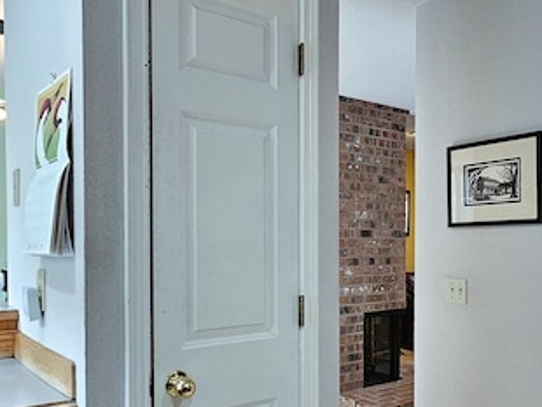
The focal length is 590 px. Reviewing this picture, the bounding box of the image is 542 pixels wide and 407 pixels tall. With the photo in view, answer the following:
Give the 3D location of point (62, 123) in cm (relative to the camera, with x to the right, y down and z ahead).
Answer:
(-49, -18, 147)

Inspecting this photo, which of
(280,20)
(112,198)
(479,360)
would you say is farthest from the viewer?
(479,360)

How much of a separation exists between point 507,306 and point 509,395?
363mm

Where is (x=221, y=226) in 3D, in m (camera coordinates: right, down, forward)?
(-0.12, 0.06, 1.55)

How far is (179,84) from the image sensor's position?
151 centimetres

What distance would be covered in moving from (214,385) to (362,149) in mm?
3445

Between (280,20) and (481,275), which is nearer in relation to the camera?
(280,20)

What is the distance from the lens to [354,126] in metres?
4.66

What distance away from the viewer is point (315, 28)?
1743 millimetres

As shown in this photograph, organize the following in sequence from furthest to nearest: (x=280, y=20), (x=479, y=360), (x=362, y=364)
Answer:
(x=362, y=364) → (x=479, y=360) → (x=280, y=20)

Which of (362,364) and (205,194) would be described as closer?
(205,194)

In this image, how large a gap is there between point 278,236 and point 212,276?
0.75 feet

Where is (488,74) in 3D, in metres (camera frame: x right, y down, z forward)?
(0.91, -0.54, 2.43)

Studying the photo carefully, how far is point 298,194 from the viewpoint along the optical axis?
66.0 inches

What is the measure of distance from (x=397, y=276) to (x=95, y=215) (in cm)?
388

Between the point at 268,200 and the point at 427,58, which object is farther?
the point at 427,58

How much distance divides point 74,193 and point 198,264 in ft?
1.09

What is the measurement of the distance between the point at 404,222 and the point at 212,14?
3.65m

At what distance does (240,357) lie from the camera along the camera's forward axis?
1543 mm

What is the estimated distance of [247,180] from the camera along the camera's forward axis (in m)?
1.60

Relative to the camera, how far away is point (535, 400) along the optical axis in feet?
7.02

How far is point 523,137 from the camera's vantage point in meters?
2.25

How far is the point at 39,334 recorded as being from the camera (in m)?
1.69
